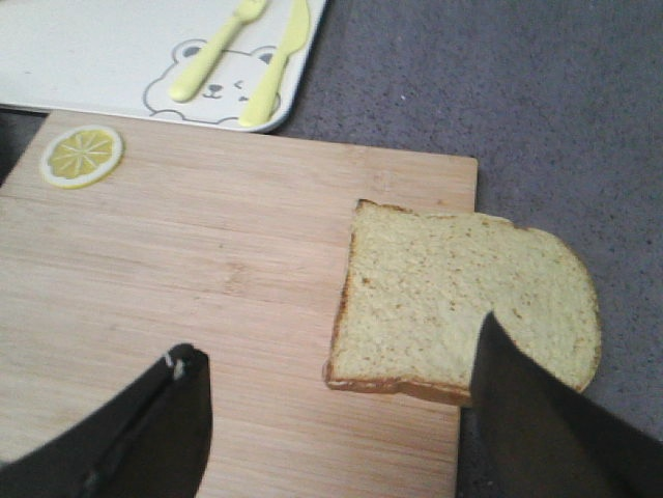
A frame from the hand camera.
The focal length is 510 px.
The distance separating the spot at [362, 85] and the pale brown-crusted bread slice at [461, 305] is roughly 220 mm.
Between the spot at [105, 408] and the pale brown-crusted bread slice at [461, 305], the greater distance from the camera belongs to the pale brown-crusted bread slice at [461, 305].
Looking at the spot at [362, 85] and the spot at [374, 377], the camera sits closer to the spot at [374, 377].
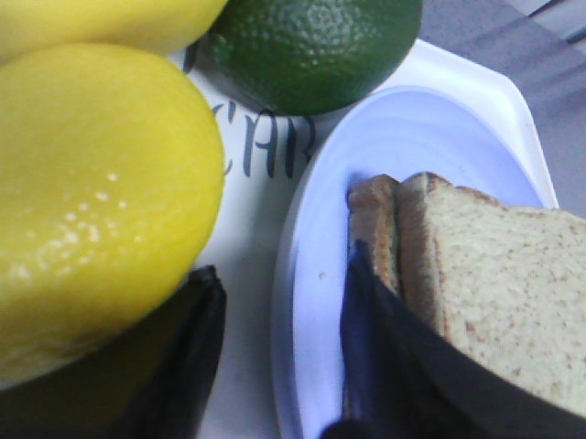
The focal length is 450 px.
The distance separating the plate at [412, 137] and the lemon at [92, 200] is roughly 189 mm.
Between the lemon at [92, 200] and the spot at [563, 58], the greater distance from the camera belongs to the spot at [563, 58].
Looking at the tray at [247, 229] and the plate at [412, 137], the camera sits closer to the tray.
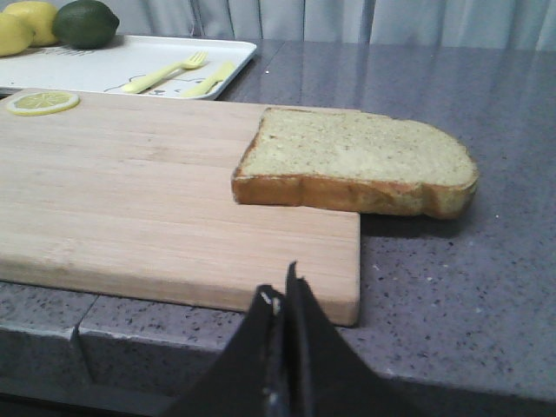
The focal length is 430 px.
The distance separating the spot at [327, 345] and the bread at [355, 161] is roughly 190 mm.
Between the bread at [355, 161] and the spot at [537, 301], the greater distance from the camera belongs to the bread at [355, 161].
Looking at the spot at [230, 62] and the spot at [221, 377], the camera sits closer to the spot at [221, 377].
